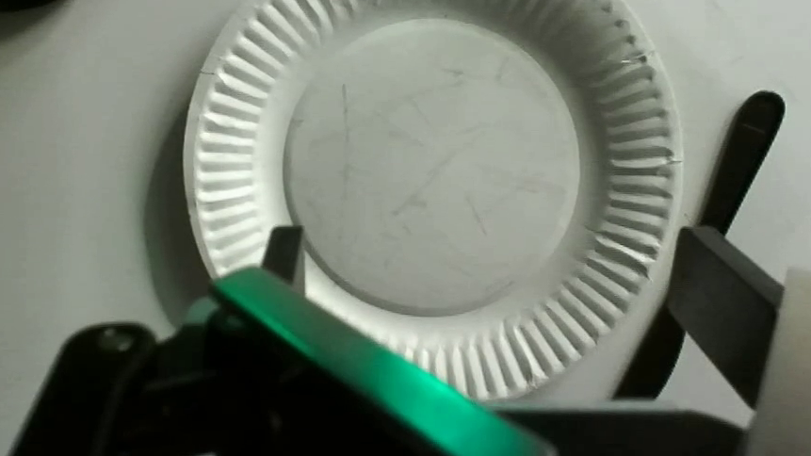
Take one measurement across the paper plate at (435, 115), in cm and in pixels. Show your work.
Real size ≈ 22.6 cm
Opposite edges: (222, 32), (664, 242)
Size in pixels = sqrt((664 - 222)^2 + (242 - 32)^2) = 489 px
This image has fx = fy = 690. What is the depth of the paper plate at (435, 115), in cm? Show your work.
Distance from the camera = focal length * real size / size in pixels = 690 * 22.6 / 489 = 31.9 cm
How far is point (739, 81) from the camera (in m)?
0.34
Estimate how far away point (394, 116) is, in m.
0.33
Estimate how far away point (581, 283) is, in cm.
32.5
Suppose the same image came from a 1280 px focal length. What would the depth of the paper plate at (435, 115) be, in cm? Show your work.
Distance from the camera = focal length * real size / size in pixels = 1280 * 22.6 / 489 = 59.2 cm
